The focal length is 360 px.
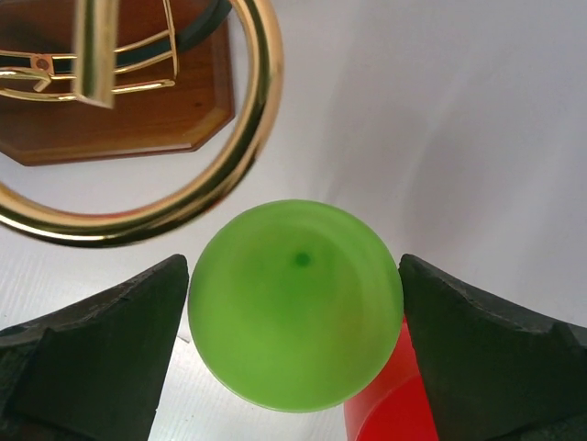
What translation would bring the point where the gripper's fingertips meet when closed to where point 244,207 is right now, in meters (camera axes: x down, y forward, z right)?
(-0.028, 0.156, -0.042)

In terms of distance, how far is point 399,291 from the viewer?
136 millimetres

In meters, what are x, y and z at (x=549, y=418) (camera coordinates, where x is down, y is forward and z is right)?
(0.037, 0.066, 0.047)

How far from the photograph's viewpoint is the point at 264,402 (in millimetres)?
136

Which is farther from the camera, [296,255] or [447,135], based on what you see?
[447,135]

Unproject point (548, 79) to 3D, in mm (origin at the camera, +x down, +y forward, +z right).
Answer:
(-116, 293, 208)

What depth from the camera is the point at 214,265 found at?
0.134 metres

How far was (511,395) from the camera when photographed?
0.073 metres

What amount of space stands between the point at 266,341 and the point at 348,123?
0.708 ft

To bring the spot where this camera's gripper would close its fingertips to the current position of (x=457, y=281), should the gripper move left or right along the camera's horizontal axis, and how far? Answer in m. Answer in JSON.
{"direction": "right", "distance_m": 0.052}

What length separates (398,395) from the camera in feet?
0.451

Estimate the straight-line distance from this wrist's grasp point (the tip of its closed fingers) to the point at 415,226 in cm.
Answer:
18.3

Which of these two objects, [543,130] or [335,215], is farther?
[543,130]

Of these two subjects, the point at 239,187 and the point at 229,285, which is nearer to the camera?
the point at 229,285

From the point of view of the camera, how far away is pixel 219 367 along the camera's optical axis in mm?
136

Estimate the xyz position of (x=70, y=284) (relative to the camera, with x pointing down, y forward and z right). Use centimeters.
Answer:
(5.6, 31.2, -19.9)

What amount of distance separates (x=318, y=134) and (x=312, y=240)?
187 mm

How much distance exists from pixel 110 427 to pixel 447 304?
0.095 m

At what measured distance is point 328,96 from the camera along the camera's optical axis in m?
0.299

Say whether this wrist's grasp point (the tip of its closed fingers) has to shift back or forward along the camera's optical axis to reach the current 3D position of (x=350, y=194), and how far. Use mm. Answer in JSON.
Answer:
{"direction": "forward", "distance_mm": 152}

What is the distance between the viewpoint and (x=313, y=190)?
0.302m

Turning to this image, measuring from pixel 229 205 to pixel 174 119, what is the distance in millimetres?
82

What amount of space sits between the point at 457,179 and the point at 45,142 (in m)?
0.344

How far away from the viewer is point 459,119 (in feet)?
0.972
